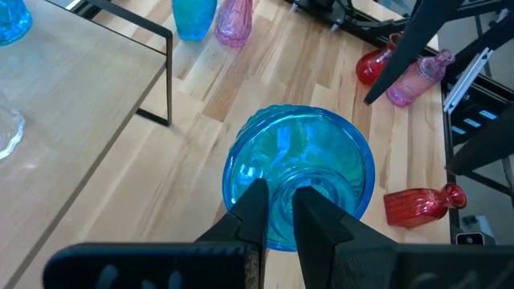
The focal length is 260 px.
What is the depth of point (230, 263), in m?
0.036
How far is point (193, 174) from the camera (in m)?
0.377
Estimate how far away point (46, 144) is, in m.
0.204
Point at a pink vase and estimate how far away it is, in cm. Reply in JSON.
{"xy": [423, 75], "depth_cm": 50.4}
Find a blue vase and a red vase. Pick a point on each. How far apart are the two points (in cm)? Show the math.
Blue vase: at (188, 14), depth ~ 42.0 cm
Red vase: at (416, 205), depth ~ 39.4 cm
Offset across the image ~ 46.8 cm
Depth offset = 42.0 - 39.4 = 2.6 cm
Distance = sqrt(offset across the image**2 + depth offset**2) = sqrt(46.8**2 + 2.6**2) = 46.9 cm
